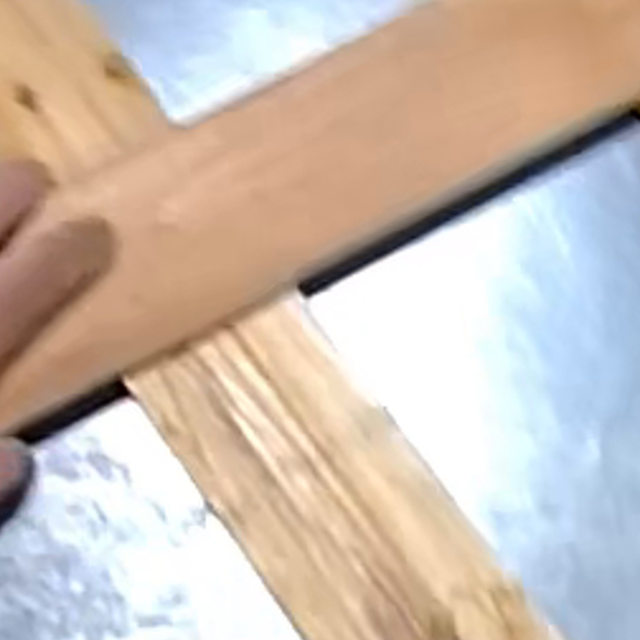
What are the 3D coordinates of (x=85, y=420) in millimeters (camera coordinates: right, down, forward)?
(-94, 40, 600)

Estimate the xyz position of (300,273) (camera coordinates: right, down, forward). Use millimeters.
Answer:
(-7, -19, 589)

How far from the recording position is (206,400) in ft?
1.931

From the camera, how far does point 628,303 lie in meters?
0.609

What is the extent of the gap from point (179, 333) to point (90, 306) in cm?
3.7

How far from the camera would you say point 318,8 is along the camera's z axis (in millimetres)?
632

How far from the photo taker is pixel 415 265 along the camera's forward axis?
613mm

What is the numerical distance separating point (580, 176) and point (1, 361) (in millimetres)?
247

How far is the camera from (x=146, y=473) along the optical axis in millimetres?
589

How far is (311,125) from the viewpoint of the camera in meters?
0.588

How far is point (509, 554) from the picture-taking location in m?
0.583

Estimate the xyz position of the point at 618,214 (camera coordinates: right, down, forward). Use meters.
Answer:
(0.126, -0.045, 0.611)

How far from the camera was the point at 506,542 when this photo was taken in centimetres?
58.5

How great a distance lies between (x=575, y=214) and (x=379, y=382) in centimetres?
10.9

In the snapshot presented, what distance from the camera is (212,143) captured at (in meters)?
0.593

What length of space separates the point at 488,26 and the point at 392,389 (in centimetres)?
15.4
